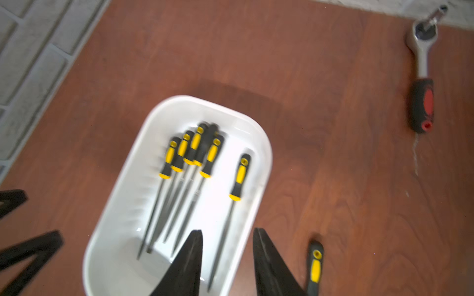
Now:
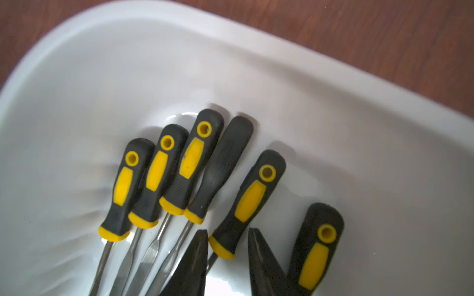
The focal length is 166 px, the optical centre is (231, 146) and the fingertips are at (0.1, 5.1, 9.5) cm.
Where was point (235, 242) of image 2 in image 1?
[210, 170]
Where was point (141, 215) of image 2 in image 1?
[176, 166]
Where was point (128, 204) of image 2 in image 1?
[171, 162]
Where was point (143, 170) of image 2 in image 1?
[176, 148]
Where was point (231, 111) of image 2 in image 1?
[209, 123]
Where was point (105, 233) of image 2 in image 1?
[161, 175]
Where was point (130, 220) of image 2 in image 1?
[172, 168]
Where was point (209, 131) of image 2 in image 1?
[202, 130]
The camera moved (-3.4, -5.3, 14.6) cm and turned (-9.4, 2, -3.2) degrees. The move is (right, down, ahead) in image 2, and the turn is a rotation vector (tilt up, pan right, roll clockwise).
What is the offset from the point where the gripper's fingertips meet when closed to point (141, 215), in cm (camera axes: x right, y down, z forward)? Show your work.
In image 1: (176, 166)
Lens distortion: small
With the camera's turn undone = (176, 166) rotated by (9.4, -2, 3.2) degrees = (169, 135)
Shift in y = 135 − 215 = -80 px
Pixels from centre = 135 − 146 = -11 px
Depth = (focal length × move down − pixels from centre × move ahead) ÷ shift = (166 × (-5.3) − (-11) × 14.6) ÷ (-80) = (-879.8 − (-160.6)) ÷ (-80) = -719.2 ÷ (-80) = 9.0 cm
Right of the camera ≈ -4.9 cm
Down from the camera ≈ 3.5 cm
From the fingertips = (right, down, depth) − fingertips = (-4.9, 3.5, 9.0) − (0.1, 5.1, 9.5) = (-5.0, -1.6, -0.5) cm
Between the fingers? maybe
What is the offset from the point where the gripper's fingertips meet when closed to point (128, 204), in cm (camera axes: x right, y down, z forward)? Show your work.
In image 1: (171, 162)
Lens distortion: small
With the camera's turn undone = (171, 162) rotated by (9.4, -2, 3.2) degrees = (164, 131)
Shift in y = 131 − 204 = -73 px
Pixels from centre = 131 − 146 = -15 px
Depth = (focal length × move down − pixels from centre × move ahead) ÷ shift = (166 × (-5.3) − (-15) × 14.6) ÷ (-73) = (-879.8 − (-219)) ÷ (-73) = -660.8 ÷ (-73) = 9.1 cm
Right of the camera ≈ -5.6 cm
Down from the camera ≈ 2.9 cm
From the fingertips = (right, down, depth) − fingertips = (-5.6, 2.9, 9.1) − (0.1, 5.1, 9.5) = (-5.7, -2.2, -0.4) cm
Between the fingers? no
